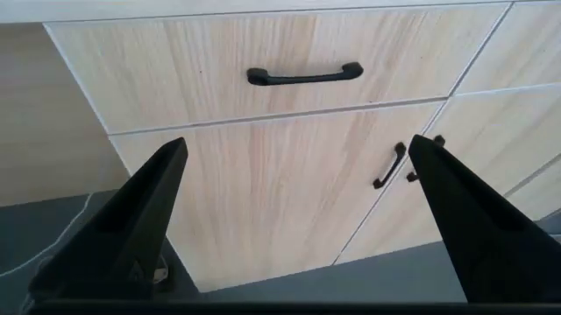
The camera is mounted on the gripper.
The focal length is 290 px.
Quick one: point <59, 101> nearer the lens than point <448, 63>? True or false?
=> False
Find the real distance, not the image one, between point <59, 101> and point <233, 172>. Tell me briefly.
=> That's roughly 30.7 in.
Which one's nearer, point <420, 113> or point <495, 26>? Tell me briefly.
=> Point <495, 26> is closer to the camera.
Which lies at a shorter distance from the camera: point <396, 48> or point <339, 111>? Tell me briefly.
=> Point <396, 48> is in front.
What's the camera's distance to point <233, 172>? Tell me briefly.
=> I'd say 16.4 in.
